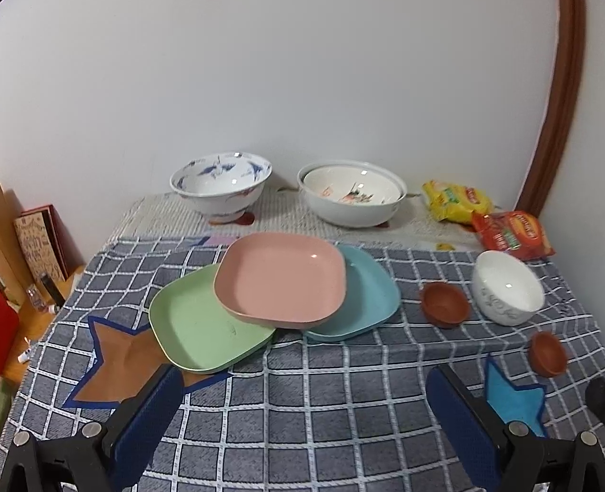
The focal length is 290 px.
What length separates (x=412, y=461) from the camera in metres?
0.204

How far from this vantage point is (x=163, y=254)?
421 millimetres

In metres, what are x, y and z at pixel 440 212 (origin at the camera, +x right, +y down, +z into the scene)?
(0.268, -0.072, 0.528)

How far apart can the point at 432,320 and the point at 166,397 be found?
12.87 inches

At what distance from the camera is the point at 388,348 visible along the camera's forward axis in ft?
0.951

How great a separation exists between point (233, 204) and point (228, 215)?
3.5 cm

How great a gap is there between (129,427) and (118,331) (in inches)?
11.40

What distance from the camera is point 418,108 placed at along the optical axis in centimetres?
53.2

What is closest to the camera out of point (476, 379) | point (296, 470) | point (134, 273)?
point (296, 470)

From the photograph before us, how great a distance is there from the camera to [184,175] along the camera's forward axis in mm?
509

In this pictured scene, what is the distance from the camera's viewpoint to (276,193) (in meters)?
0.598

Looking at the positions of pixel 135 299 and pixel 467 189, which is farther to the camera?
pixel 467 189

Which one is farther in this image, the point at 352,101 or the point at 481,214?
the point at 352,101

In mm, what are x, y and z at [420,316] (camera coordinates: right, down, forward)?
(155, 89, 354)

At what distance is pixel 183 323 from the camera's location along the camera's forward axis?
1.066 feet

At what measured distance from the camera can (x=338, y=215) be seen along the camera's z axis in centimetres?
45.9

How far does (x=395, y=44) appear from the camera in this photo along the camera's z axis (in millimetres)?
453

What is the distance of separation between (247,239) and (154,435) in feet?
1.018

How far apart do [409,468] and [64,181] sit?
856 millimetres

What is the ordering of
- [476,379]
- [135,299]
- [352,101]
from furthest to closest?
[352,101], [135,299], [476,379]

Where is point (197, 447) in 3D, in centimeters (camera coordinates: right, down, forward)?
(-9.9, 18.1, 21.0)

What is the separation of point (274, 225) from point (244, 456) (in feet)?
1.211

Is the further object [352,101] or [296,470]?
[352,101]
